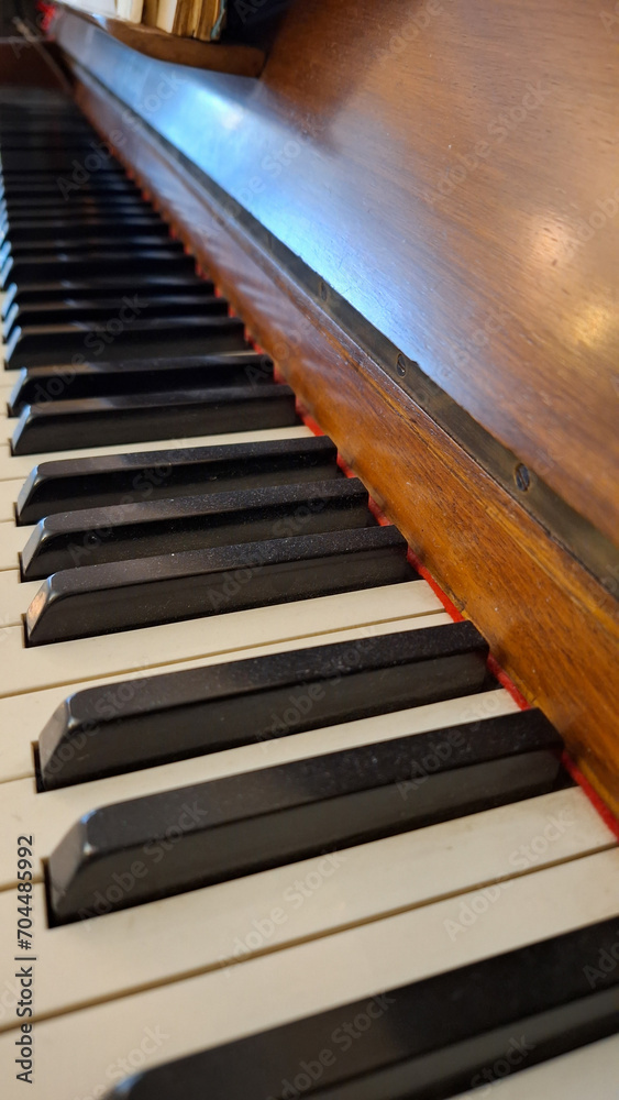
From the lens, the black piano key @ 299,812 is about 20.9 cm away.
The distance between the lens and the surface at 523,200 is 23.1 cm.
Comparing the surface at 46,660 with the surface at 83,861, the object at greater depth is the surface at 46,660.
